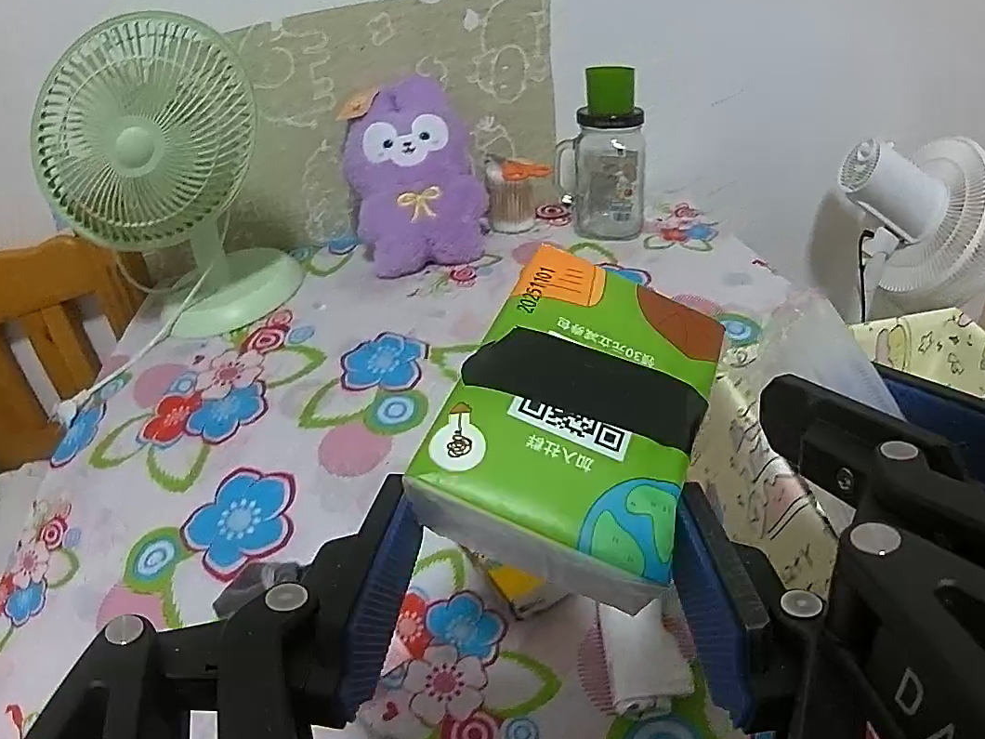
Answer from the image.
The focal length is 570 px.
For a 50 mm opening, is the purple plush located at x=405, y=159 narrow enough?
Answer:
no
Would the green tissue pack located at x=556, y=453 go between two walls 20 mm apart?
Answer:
no
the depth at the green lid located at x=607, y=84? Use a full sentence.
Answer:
The range from the camera to the green lid located at x=607, y=84 is 541 mm.
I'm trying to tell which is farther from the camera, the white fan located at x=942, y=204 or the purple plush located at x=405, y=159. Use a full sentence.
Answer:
In this photo, of the white fan located at x=942, y=204 and the purple plush located at x=405, y=159, the more distant one is the white fan.
